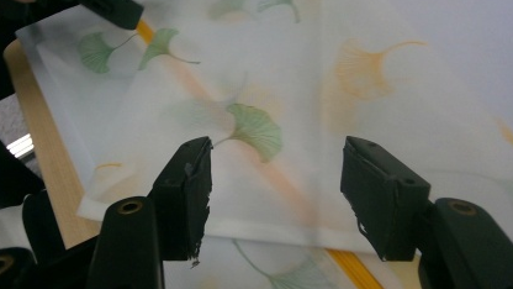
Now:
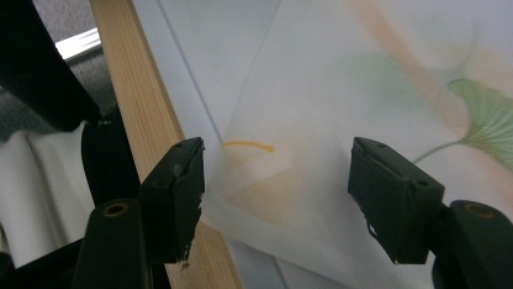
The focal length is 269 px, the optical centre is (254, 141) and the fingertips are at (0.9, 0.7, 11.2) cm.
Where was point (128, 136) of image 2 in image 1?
[47, 186]
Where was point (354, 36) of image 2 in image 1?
[176, 91]
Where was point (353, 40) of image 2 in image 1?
[175, 94]
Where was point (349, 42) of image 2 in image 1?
[173, 95]
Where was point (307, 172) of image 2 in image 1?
[144, 173]
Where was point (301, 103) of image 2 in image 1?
[142, 135]
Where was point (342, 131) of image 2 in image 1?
[167, 146]
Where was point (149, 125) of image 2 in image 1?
[61, 175]
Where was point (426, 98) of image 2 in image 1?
[214, 118]
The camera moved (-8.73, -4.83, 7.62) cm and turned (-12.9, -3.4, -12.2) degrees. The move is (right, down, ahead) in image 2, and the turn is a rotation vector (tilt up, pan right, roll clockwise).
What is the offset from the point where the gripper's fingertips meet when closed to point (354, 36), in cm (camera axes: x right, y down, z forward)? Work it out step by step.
Same point in image 1: (176, 91)
Lens distortion: small
Corrected for the turn = (176, 91) rotated by (12.9, 3.4, 12.2) degrees = (207, 11)
Disparity in x = 207 - 354 = -147 px
Pixels from centre = 207 - 254 = -47 px
Depth = (focal length * move right - pixels from centre * move ahead) / disparity = (269 * (-8.73) - (-47) * 7.62) / (-147) = (-2348.37 - (-358.14)) / (-147) = -1990.23 / (-147) = 13.5 cm
Right of the camera = (x - centre x) * depth / focal length = (354 - 254) * 13.5 / 269 = 5.0 cm
Down from the camera = (y - centre y) * depth / focal length = (36 - 141) * 13.5 / 269 = -5.3 cm
Offset = (right, down, depth) - fingertips = (5.0, -5.3, 13.5) - (0.9, 0.7, 11.2) = (4.1, -6.0, 2.3) cm
Between the fingers? no
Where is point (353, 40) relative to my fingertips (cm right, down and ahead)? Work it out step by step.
Same point in image 1: (175, 94)
Lens distortion: small
Corrected for the turn = (175, 94) rotated by (12.9, 3.4, 12.2) degrees = (206, 14)
Disparity in x = 206 - 353 = -147 px
Pixels from centre = 206 - 254 = -48 px
Depth = (focal length * move right - pixels from centre * move ahead) / disparity = (269 * (-8.73) - (-48) * 7.62) / (-147) = (-2348.37 - (-365.76)) / (-147) = -1982.61 / (-147) = 13.5 cm
Right of the camera = (x - centre x) * depth / focal length = (353 - 254) * 13.5 / 269 = 5.0 cm
Down from the camera = (y - centre y) * depth / focal length = (40 - 141) * 13.5 / 269 = -5.1 cm
Offset = (right, down, depth) - fingertips = (5.0, -5.1, 13.5) - (0.9, 0.7, 11.2) = (4.1, -5.8, 2.3) cm
Between the fingers? no
